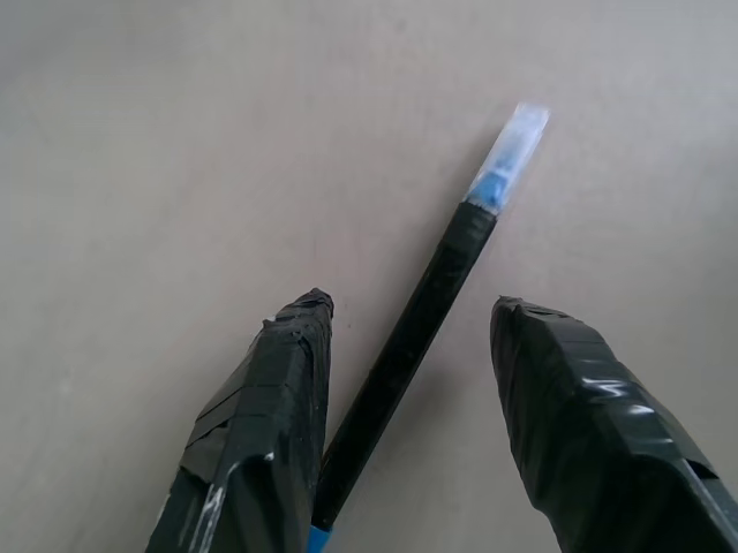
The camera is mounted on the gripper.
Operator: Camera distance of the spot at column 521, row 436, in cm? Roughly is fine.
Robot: 8 centimetres
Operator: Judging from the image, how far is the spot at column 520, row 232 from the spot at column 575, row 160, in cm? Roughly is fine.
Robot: 3 centimetres
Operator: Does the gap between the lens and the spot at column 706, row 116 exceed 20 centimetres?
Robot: nope
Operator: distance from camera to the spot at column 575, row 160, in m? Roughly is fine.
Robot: 0.12 metres
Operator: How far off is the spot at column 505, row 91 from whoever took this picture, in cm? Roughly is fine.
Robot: 13 centimetres
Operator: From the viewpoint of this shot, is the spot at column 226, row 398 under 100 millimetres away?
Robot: yep
